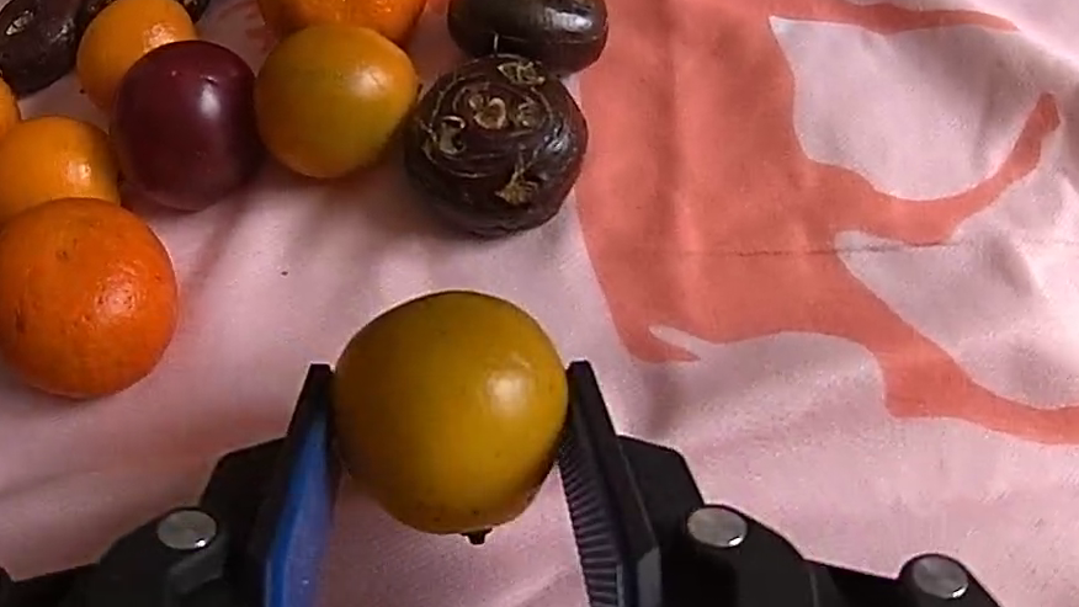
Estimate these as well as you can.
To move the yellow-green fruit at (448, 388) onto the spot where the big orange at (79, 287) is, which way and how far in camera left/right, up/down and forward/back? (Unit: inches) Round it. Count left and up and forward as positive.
(+3, +0, +2)
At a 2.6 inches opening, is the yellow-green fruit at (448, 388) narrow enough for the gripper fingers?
yes
